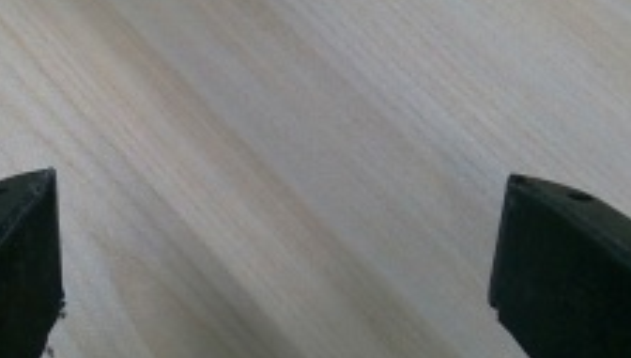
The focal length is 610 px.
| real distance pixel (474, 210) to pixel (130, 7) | 9 cm |
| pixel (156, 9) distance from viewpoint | 15 cm |
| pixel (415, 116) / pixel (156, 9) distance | 7 cm |
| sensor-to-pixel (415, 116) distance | 15 cm |
